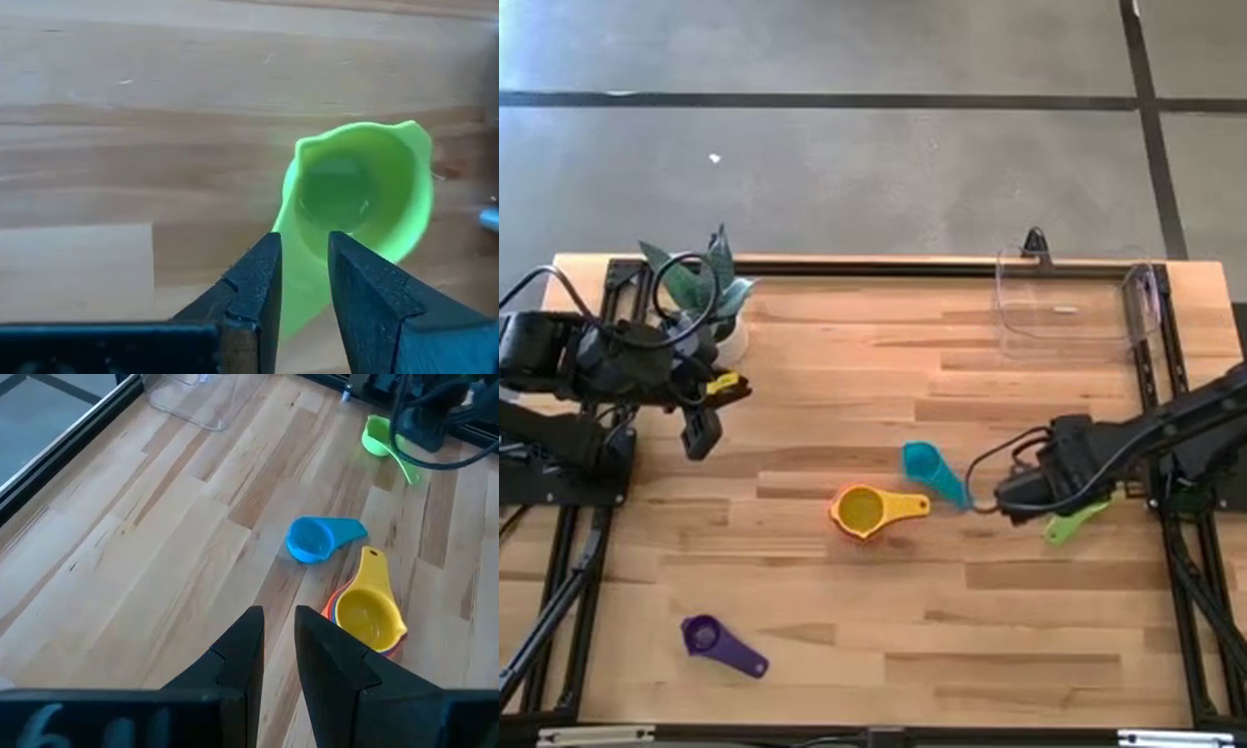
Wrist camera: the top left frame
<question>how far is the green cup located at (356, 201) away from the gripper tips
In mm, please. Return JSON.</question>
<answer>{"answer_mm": 84}</answer>
